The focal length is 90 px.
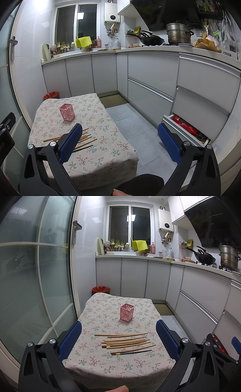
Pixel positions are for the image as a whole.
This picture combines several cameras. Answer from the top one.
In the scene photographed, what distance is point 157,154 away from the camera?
2.078ft

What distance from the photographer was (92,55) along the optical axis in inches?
49.26

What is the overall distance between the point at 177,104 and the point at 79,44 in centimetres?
164.4

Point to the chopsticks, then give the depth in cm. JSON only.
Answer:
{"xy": [85, 139], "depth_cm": 43.2}

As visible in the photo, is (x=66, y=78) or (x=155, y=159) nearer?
(x=155, y=159)

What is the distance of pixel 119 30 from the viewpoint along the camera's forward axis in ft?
5.284

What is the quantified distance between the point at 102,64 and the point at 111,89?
1.542 feet

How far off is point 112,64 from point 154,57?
875 millimetres

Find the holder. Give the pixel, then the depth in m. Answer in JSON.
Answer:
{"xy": [67, 112], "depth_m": 0.529}

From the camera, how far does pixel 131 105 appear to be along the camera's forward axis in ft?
4.531

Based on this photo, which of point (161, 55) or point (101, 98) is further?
point (101, 98)

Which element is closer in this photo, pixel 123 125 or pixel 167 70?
pixel 167 70

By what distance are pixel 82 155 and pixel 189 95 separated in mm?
687

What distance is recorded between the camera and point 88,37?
54.02 inches

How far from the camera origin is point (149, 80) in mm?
834

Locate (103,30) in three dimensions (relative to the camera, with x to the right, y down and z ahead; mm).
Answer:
(-369, -1467, 1577)

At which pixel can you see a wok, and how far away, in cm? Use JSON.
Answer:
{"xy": [152, 39], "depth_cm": 91.8}

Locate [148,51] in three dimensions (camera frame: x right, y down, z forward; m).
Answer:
(0.249, -0.423, 0.743)

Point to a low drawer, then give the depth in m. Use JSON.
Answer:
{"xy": [185, 128], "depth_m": 0.510}

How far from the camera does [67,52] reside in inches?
59.01

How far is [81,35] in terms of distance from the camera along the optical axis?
156.8 centimetres
